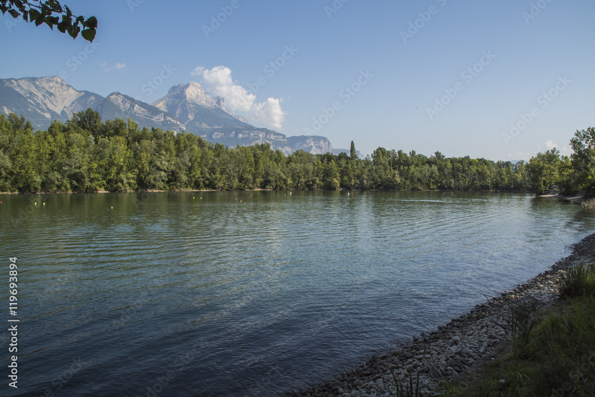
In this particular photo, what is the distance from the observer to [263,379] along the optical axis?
406 inches

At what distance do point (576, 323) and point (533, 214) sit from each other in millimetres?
63798

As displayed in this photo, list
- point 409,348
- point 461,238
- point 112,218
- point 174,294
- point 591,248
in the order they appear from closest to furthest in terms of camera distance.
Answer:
point 409,348 < point 174,294 < point 591,248 < point 461,238 < point 112,218

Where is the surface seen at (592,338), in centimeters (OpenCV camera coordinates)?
(779, 371, 836)

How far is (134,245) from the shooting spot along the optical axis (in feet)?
98.5

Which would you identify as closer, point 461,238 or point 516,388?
point 516,388

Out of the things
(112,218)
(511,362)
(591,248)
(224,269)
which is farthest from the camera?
(112,218)

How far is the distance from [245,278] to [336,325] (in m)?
8.53

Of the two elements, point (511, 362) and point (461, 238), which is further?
point (461, 238)

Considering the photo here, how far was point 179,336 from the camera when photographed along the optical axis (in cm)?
1305

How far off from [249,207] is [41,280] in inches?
2115

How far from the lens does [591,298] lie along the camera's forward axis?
11.5 m

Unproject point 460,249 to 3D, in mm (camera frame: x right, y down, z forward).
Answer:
(15706, 4939, 30531)

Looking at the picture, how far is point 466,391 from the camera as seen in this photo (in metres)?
7.46

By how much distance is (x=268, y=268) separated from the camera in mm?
23484

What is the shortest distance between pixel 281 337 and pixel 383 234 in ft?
90.6

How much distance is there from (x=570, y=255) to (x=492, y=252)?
5906mm

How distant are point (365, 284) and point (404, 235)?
2001 cm

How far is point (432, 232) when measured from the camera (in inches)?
1592

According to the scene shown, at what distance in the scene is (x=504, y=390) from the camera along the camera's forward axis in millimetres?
7535

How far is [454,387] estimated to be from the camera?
7480 mm

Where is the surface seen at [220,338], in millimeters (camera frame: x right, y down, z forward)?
(-3142, 5726, 12898)

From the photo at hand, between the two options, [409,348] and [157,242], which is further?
[157,242]
